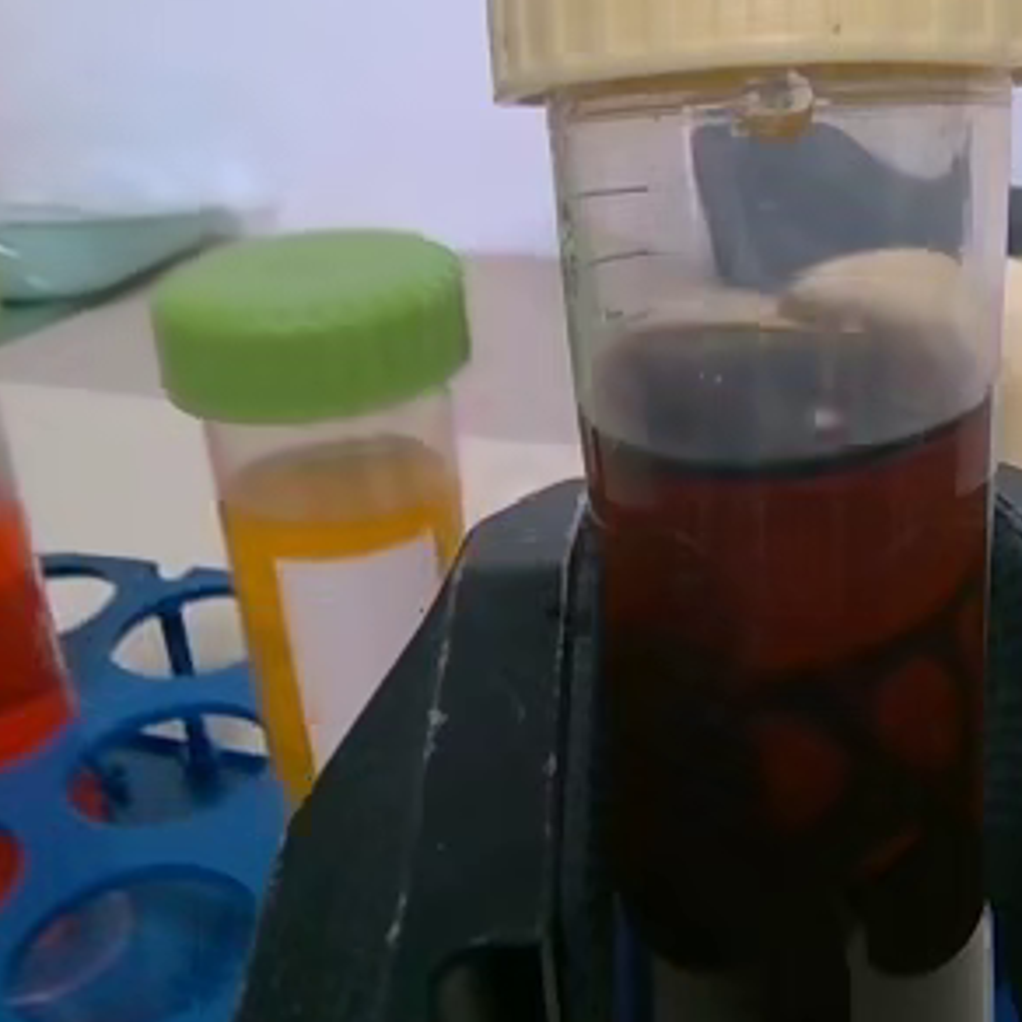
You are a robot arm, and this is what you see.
Q: need width of the green cap near x=323, y=323
Give it in centimetres. Reply in plain English.
A: Maybe 3.3 centimeters.
Q: Find the depth of the green cap near x=323, y=323. Give it in centimetres. Reply in plain English.
A: Somewhere near 14.5 centimeters.
